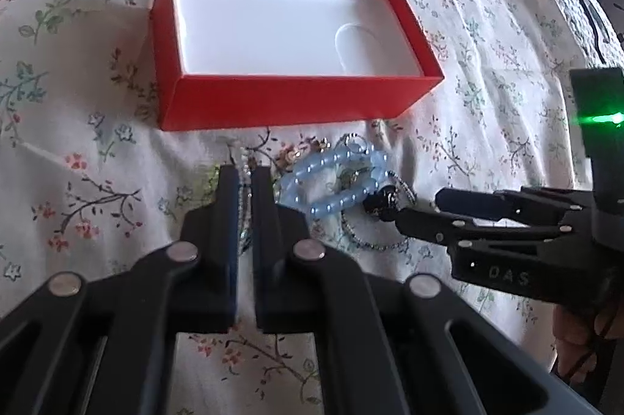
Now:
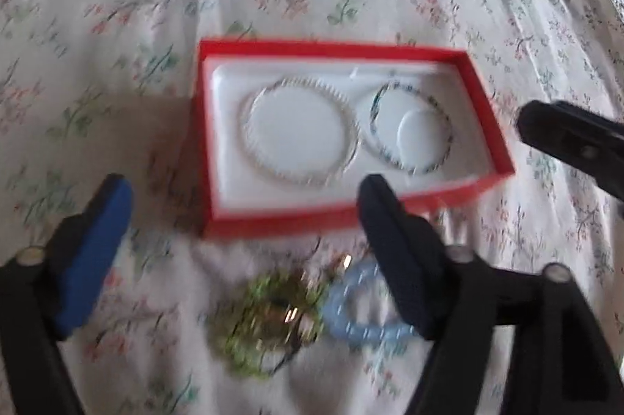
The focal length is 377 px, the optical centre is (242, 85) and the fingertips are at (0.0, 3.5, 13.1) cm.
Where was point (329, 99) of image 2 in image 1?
[274, 7]
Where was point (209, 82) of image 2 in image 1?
out of view
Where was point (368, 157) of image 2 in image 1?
[309, 58]
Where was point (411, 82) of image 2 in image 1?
[345, 2]
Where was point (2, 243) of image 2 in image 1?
out of view
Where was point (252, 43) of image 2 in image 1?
out of view
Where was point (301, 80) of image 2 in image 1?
out of view
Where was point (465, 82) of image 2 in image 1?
[394, 8]
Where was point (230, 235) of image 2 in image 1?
[187, 124]
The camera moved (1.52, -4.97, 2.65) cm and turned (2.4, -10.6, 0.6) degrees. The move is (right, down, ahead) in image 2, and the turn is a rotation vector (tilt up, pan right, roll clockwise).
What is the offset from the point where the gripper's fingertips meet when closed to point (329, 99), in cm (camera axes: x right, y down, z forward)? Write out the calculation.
In image 1: (274, 7)
Lens distortion: small
Corrected for the turn = (274, 7) rotated by (-2.4, 10.6, -0.6) degrees = (345, 20)
Parallax in y = 20 − 99 = -79 px
Pixels from centre = 20 − 85 = -65 px
Depth = (focal length × move down − pixels from centre × move ahead) ÷ parallax = (377 × (-4.97) − (-65) × 2.65) ÷ (-79) = (-1873.69 − (-172.25)) ÷ (-79) = -1701.44 ÷ (-79) = 21.5 cm
Right of the camera = (x − centre x) × depth ÷ focal length = (329 − 242) × 21.5 ÷ 377 = 5.0 cm
Down from the camera = (y − centre y) × depth ÷ focal length = (99 − 85) × 21.5 ÷ 377 = 0.8 cm
From the fingertips = (right, down, depth) − fingertips = (5.0, 0.8, 21.5) − (0.0, 3.5, 13.1) = (5.0, -2.7, 8.4) cm
If I closed now, would that point be between the fingertips? no
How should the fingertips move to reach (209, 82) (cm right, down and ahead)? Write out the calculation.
In image 1: out of view, so can't triangulate
Depth by eye ≈ 19.5 cm
Right of the camera = (x − centre x) × depth ÷ focal length = (209 − 242) × 19.5 ÷ 377 = -1.7 cm
Down from the camera = (y − centre y) × depth ÷ focal length = (82 − 85) × 19.5 ÷ 377 = -0.2 cm
From the fingertips = (right, down, depth) − fingertips = (-1.7, -0.2, 19.5) − (0.0, 3.5, 13.1) = (-1.7, -3.7, 6.4) cm
If I closed now, would that point be between the fingertips? no
